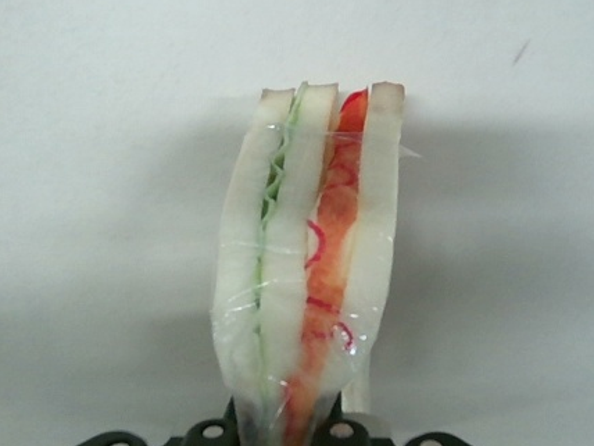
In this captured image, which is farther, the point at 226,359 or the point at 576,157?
the point at 576,157

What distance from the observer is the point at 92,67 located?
7.89 inches

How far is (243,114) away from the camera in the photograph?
20.5 cm

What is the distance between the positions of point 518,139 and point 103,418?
0.696ft

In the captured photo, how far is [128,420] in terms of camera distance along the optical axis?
24.3cm

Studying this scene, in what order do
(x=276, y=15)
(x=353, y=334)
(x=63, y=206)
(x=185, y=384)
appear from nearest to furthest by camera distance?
1. (x=353, y=334)
2. (x=276, y=15)
3. (x=63, y=206)
4. (x=185, y=384)

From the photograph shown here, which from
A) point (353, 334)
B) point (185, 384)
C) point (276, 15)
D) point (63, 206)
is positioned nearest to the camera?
point (353, 334)

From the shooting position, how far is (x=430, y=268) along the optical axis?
0.732 feet

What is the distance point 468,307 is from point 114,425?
0.16 m

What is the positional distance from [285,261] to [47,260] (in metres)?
0.13

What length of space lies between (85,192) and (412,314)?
0.466ft

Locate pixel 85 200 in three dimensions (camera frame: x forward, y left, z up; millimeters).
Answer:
(215, 82, 9)

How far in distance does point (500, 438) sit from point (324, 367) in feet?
0.56

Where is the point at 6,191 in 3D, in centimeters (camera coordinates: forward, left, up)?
(21.3, 11.1, 1.2)

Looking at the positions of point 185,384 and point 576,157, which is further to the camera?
point 185,384

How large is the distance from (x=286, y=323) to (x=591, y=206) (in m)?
0.16

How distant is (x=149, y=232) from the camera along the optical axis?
0.22m

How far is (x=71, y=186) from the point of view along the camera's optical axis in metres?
0.21

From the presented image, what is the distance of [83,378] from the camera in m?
0.24

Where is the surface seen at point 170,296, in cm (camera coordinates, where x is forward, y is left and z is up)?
(22.6, 5.2, -3.0)

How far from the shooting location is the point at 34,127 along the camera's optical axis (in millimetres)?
207

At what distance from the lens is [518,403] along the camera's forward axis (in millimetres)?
242
